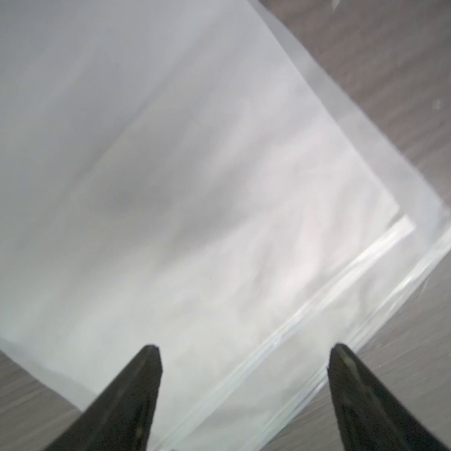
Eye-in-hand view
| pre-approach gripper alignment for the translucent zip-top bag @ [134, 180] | 2.4 inches to the left, 1.6 inches up. |
